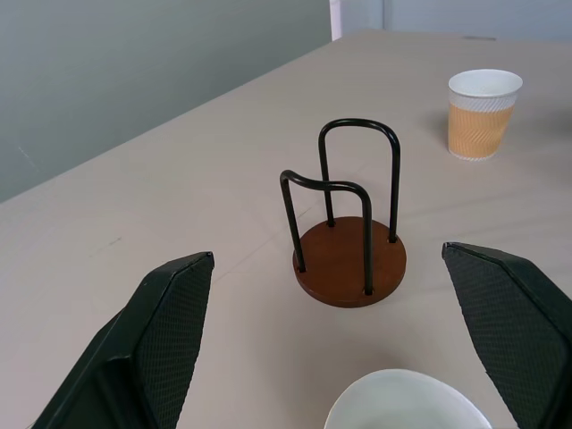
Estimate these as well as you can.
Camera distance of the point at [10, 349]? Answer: 32.1 centimetres.
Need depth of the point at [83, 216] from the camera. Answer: 45.2 centimetres.
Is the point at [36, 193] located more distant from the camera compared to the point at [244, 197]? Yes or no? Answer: Yes.
